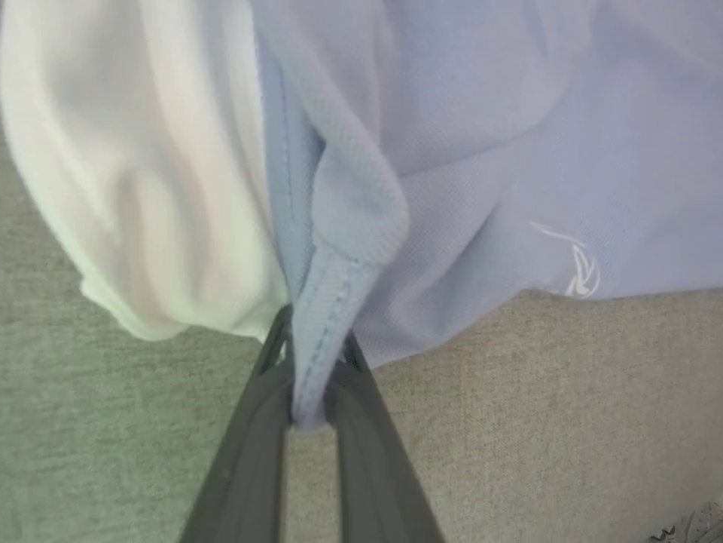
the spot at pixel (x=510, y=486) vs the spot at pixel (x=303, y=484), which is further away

The spot at pixel (x=510, y=486)

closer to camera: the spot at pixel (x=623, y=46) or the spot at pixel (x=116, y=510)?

The spot at pixel (x=116, y=510)

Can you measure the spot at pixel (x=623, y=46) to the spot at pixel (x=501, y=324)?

12.3 centimetres

